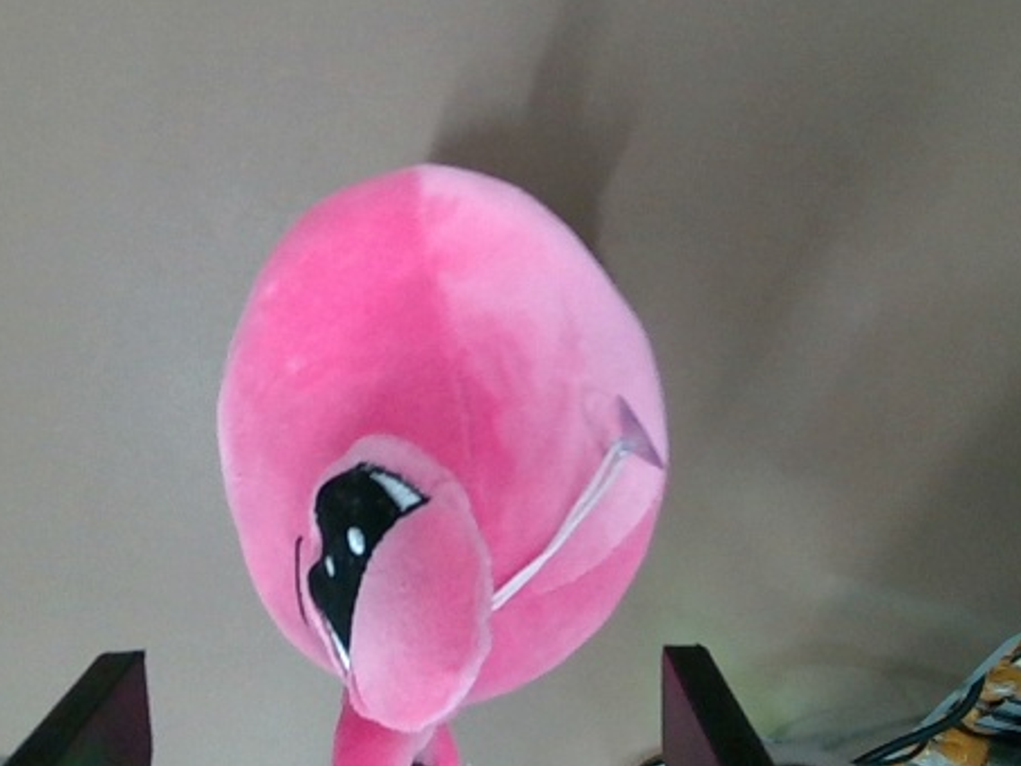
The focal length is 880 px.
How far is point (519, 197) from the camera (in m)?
0.263
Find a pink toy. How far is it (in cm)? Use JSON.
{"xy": [438, 386], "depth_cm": 22.6}
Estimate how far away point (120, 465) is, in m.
0.763
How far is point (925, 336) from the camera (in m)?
0.673
